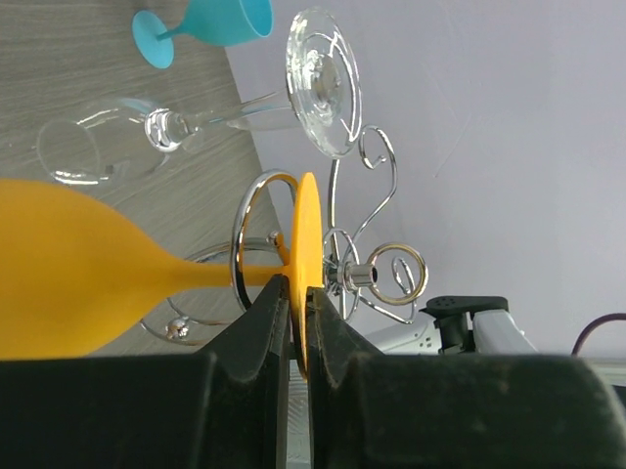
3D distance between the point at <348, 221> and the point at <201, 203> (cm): 32.2
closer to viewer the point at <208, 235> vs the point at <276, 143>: point at <208, 235>
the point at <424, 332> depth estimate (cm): 66.6
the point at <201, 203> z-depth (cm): 63.8
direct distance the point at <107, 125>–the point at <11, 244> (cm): 39.8
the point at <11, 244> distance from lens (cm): 14.3
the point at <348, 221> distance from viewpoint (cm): 85.2
